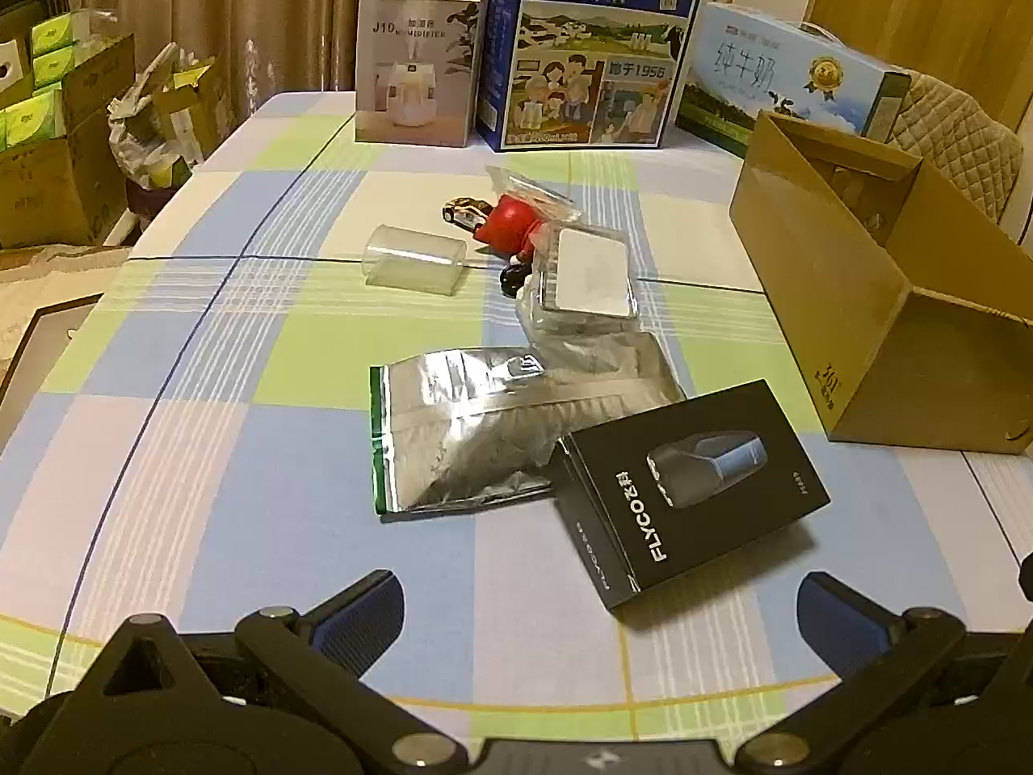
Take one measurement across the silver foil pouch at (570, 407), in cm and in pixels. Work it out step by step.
Physical size: about 17.9 cm
Opposite edges: (371, 448), (678, 386)
Size in the image = sqrt((678 - 371)^2 + (448 - 386)^2) = 313 px
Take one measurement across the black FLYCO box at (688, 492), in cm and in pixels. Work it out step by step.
Physical size: about 7.7 cm
Opposite edges: (649, 411), (718, 555)
Size in the image = sqrt((718 - 649)^2 + (555 - 411)^2) = 160 px
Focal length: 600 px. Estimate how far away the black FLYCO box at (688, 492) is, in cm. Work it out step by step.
Depth = focal length * physical size / size in the image = 600 * 7.7 / 160 = 28.9 cm
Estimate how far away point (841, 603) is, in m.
0.110
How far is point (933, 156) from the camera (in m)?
0.833
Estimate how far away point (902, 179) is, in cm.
58.5
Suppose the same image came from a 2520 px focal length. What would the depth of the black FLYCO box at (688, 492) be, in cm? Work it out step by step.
Depth = focal length * physical size / size in the image = 2520 * 7.7 / 160 = 121.3 cm
